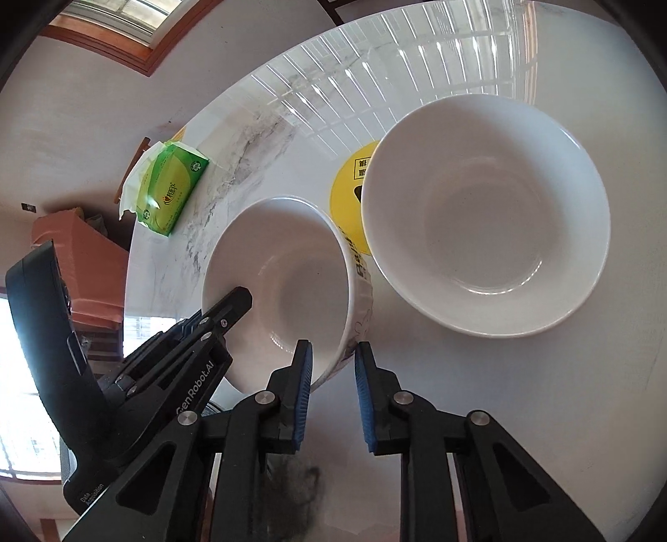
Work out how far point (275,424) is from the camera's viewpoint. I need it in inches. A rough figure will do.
roughly 3 inches
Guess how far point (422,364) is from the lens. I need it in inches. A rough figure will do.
roughly 6 inches
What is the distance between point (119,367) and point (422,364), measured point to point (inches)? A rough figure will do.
roughly 8 inches
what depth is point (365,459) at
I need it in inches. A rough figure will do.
roughly 6 inches
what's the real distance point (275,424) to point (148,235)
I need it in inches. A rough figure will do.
roughly 20 inches
